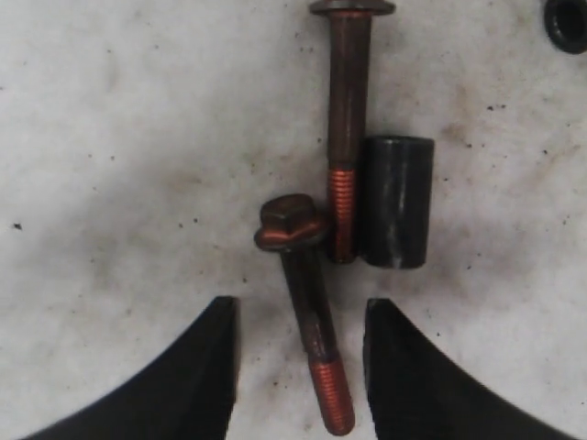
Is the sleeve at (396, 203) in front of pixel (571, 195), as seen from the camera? yes
